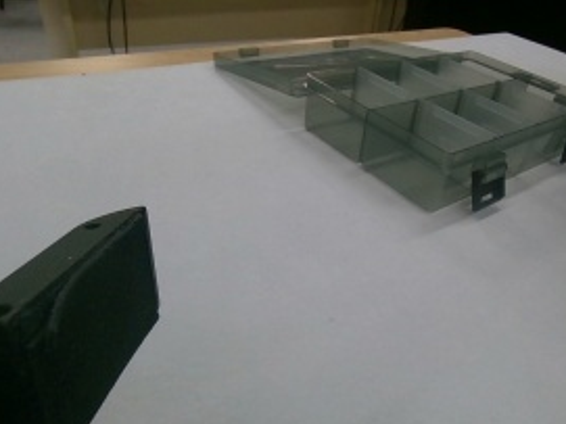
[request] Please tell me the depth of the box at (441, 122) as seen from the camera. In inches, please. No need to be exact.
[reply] around 11in
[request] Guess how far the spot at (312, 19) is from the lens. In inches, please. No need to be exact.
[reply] around 70in
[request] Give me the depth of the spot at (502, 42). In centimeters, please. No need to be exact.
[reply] around 61cm
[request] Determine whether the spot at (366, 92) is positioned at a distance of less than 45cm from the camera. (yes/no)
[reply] yes
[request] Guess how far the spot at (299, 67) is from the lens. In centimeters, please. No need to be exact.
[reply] around 43cm
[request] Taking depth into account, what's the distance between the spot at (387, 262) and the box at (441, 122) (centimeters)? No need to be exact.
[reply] around 11cm
